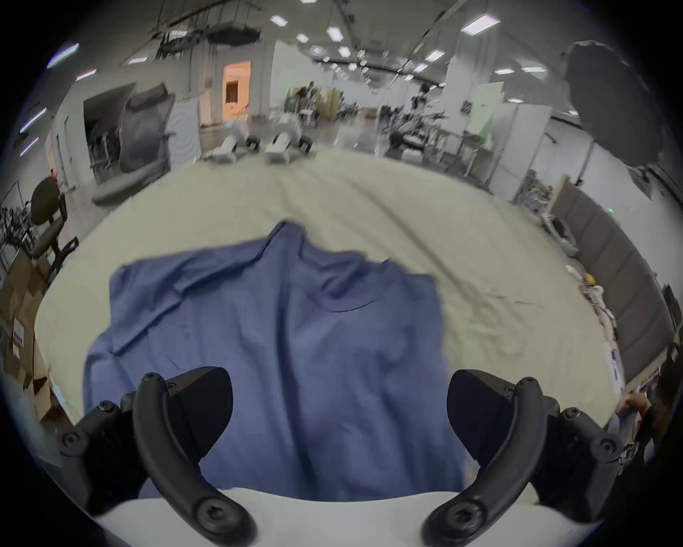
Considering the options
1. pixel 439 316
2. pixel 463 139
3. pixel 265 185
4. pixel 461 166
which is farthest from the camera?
pixel 461 166

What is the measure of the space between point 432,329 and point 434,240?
0.730 ft

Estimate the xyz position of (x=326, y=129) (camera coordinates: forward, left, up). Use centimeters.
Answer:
(429.4, 39.5, 369.6)

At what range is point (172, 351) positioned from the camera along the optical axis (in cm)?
16.5

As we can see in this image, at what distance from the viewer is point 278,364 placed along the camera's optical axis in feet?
0.584

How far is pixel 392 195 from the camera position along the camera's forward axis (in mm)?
505

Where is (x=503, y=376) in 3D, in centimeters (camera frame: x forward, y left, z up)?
(18.9, -21.5, -13.6)

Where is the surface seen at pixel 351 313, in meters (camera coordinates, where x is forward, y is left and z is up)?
(0.233, -0.012, -0.045)

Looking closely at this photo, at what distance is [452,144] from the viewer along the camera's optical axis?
3.809 meters

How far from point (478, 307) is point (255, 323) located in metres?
0.318

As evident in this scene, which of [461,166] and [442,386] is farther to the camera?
[461,166]

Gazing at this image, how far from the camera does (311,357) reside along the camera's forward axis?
0.192m

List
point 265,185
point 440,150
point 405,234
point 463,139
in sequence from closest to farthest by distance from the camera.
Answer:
point 405,234, point 265,185, point 463,139, point 440,150

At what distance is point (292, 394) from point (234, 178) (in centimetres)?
56.4

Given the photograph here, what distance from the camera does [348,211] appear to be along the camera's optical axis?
40.3 cm

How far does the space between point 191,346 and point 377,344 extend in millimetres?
208

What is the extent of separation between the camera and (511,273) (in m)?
0.356

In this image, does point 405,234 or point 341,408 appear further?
point 405,234

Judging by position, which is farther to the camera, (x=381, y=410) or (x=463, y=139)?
(x=463, y=139)

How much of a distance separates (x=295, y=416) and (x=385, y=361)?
10.6 centimetres

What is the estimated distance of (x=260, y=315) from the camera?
0.690 feet

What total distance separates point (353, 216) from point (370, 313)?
0.225 metres

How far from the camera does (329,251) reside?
29.4 cm
